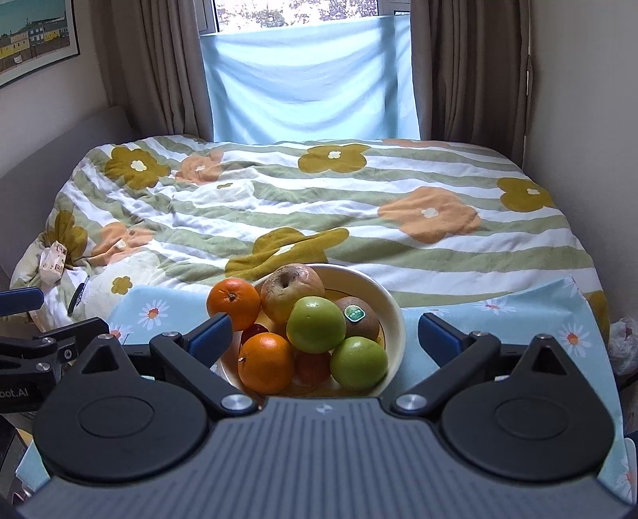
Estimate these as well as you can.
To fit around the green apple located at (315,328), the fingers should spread 53 millimetres.
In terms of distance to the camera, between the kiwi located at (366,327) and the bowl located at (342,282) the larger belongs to the bowl.
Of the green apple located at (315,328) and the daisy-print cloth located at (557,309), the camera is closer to the green apple.
